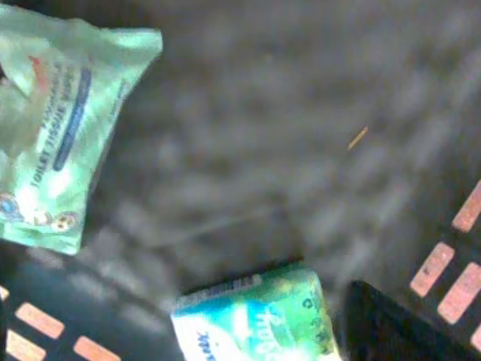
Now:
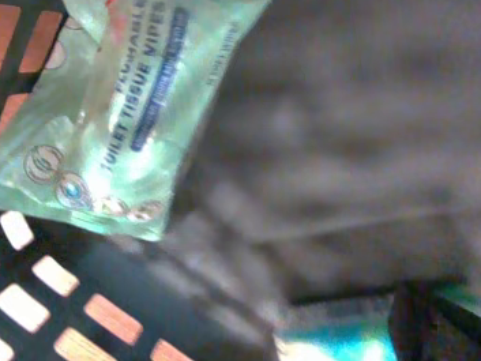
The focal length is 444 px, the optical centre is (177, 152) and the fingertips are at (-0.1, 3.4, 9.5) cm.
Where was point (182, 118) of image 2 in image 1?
[91, 146]
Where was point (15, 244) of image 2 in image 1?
out of view
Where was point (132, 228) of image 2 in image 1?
[54, 241]
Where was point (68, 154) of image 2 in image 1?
[3, 178]
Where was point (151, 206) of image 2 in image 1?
[70, 216]
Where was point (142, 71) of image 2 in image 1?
[60, 111]
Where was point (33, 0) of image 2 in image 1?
out of view
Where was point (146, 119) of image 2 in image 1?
[64, 146]
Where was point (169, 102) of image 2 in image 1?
[81, 134]
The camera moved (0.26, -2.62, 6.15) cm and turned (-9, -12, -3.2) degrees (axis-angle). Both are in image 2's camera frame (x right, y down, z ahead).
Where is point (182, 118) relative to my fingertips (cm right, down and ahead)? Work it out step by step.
Same point in image 1: (91, 146)
Lens distortion: small
With the camera's turn undone = (91, 146) rotated by (9, 12, 3.2) degrees = (187, 74)
Parallax in y = 74 - 118 = -44 px
Pixels from centre = 74 - 152 = -78 px
Depth = (focal length * move down - pixels from centre * move ahead) / parallax = (444 * (-2.62) - (-78) * 6.15) / (-44) = (-1163.28 - (-479.7)) / (-44) = -683.58 / (-44) = 15.5 cm
Right of the camera = (x - centre x) * depth / focal length = (182 - 177) * 15.5 / 444 = 0.2 cm
Down from the camera = (y - centre y) * depth / focal length = (118 - 152) * 15.5 / 444 = -1.2 cm
Offset = (right, down, depth) - fingertips = (0.2, -1.2, 15.5) - (-0.1, 3.4, 9.5) = (0.3, -4.6, 6.0) cm
Between the fingers? no
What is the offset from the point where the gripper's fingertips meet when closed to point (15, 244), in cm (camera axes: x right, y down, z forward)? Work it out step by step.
Same point in image 1: out of view, so can't triangulate
Depth ≈ 19.5 cm
Right of the camera = (x - centre x) * depth / focal length = (15 - 177) * 19.5 / 444 = -7.1 cm
Down from the camera = (y - centre y) * depth / focal length = (244 - 152) * 19.5 / 444 = 4.0 cm
Offset = (right, down, depth) - fingertips = (-7.1, 4.0, 19.5) - (-0.1, 3.4, 9.5) = (-7.0, 0.6, 10.0) cm
Between the fingers? no
